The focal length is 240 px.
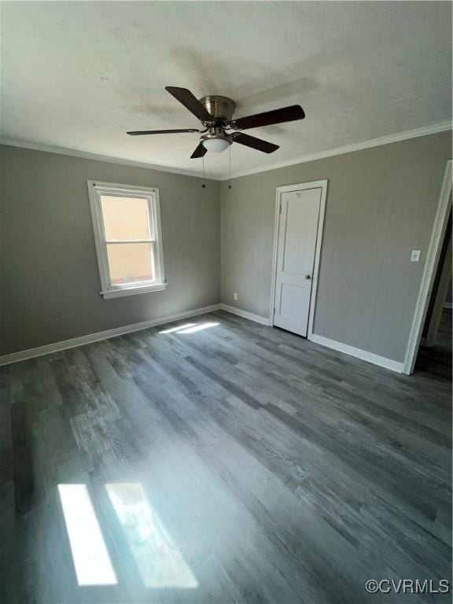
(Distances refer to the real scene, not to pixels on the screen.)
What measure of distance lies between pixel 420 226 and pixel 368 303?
0.94 m

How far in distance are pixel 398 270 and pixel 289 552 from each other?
266 cm

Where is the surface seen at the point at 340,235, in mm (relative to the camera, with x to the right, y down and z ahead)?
(1439, -842, 2979)

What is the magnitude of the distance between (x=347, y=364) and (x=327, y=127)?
2562 millimetres

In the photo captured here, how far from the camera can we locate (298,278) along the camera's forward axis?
3.51m

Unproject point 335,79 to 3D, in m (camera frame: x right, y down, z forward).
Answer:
(0.71, -1.45, 1.54)

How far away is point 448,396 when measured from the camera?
92.2 inches

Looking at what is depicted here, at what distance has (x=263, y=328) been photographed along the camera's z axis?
157 inches

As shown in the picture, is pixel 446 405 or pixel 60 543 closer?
pixel 60 543

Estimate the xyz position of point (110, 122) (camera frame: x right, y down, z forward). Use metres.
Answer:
(-1.06, -1.64, 2.15)

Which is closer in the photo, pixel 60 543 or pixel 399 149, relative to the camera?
pixel 60 543

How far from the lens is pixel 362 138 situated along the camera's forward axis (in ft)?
8.23

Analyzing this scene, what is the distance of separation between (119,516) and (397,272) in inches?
126

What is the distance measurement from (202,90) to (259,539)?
9.17ft

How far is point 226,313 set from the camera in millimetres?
4738

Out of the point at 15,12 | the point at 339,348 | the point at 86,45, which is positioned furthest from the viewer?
the point at 339,348

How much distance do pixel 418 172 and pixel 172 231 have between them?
3232 millimetres

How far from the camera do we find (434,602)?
1035 mm

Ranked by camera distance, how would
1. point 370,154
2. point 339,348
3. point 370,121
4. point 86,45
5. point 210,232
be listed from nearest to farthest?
point 86,45 < point 370,121 < point 370,154 < point 339,348 < point 210,232

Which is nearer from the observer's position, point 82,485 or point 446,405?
point 82,485

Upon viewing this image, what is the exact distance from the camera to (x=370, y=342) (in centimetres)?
292

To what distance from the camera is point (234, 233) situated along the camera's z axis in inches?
172

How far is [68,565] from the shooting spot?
3.72 feet
